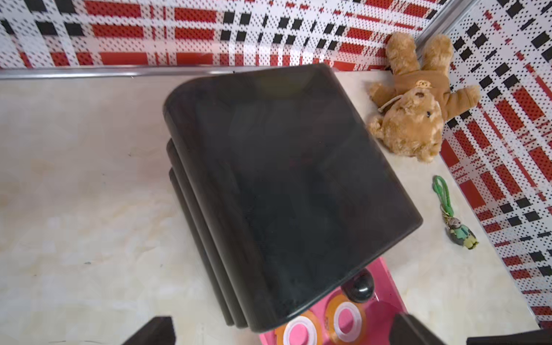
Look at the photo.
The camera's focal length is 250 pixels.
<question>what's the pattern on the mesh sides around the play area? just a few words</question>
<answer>red, black and white plaid</answer>
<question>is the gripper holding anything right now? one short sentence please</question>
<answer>it doesn't look like it's holding anything.</answer>
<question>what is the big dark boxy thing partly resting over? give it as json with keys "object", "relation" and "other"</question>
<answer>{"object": "big dark boxy thing", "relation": "on", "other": "pink thing with orange rings"}</answer>
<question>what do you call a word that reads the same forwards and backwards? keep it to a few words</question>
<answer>a palindrome</answer>
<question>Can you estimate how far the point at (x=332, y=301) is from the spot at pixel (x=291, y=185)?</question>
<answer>~0.161 m</answer>
